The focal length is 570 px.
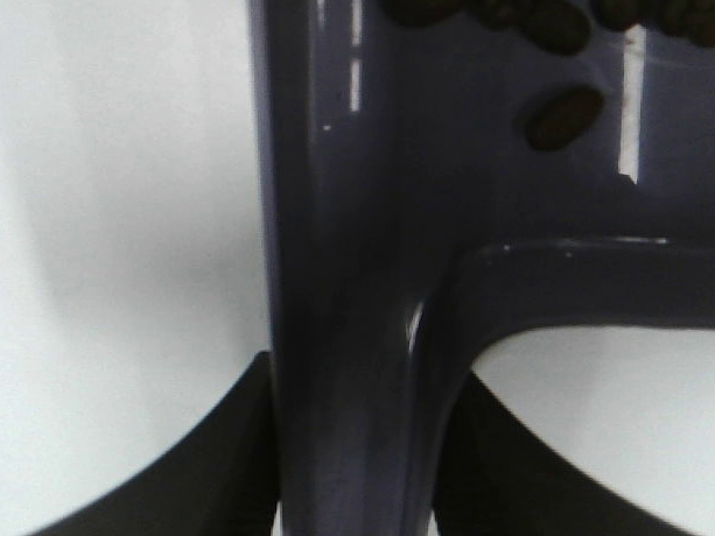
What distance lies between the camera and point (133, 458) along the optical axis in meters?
0.15

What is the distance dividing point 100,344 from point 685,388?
129 millimetres

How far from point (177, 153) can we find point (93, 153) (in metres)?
0.02

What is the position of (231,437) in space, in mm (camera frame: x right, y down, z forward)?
(-18, 24, 85)

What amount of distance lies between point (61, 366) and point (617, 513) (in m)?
0.12

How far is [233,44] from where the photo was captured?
98 mm

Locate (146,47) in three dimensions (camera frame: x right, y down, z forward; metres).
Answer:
(-0.036, -0.038, 0.099)

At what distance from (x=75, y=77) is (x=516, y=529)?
0.10 meters

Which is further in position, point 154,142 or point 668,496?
point 668,496

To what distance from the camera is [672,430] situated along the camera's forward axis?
0.436ft

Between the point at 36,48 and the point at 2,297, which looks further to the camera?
the point at 2,297

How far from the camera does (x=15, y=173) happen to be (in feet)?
0.37

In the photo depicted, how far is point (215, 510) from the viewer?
2.63 inches

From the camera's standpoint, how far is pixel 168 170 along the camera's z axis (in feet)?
0.36

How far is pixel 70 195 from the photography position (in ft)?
0.38

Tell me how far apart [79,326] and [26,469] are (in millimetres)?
52

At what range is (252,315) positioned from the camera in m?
0.12

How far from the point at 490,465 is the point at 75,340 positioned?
9.8 cm

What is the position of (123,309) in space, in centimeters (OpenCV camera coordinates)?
(-5.1, 0.9, 12.7)

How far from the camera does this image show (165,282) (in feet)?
0.40

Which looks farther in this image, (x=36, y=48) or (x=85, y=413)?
(x=85, y=413)
